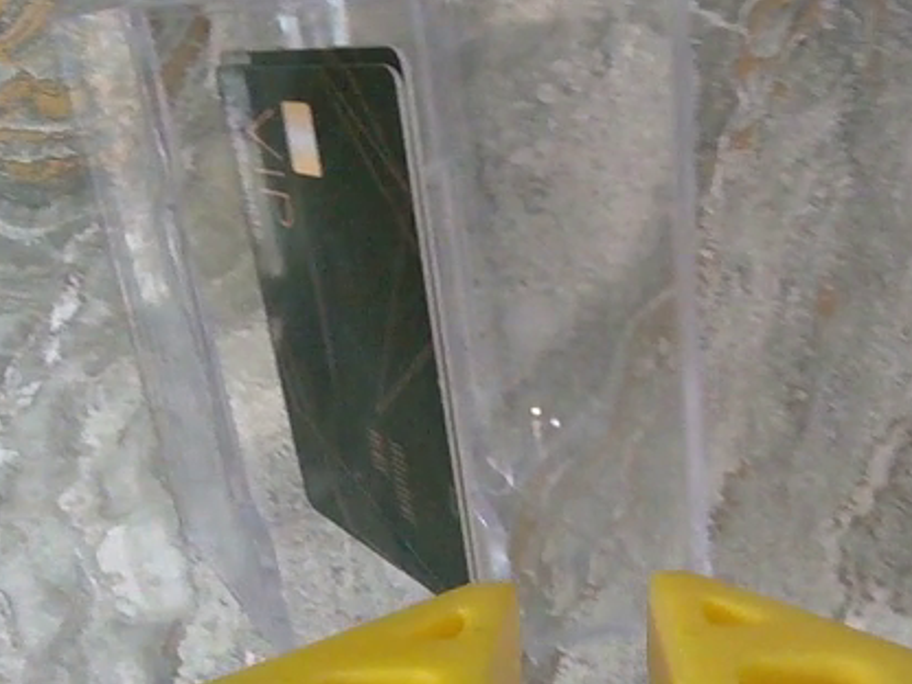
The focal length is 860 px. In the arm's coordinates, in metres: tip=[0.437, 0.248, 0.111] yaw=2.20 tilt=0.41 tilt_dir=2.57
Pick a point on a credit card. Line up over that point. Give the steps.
Credit card: at (365, 334)
Spot straight below the gripper: (483, 459)
Gap right in the image ~ -0.013 m
Gap up in the image ~ 0.017 m
Image right, in the arm's axes = (cos(yaw), sin(yaw)) = (cos(2.20), sin(2.20)) = (-0.589, 0.808)
Image up, in the arm's axes = (-sin(yaw), cos(yaw)) = (-0.808, -0.589)
Move = gap right * image right + gap up * image up = -0.013 * (-0.589, 0.808) + 0.017 * (-0.808, -0.589) = (-0.006, -0.021) m
Goal = tip + move = (0.437, 0.248) + (-0.006, -0.021) = (0.431, 0.227) m
Length of the move = sqrt((-0.006)**2 + (-0.021)**2) = 0.022 m
Lined up to begin with (within 0.02 m)? 0.022 >= 0.02, so no
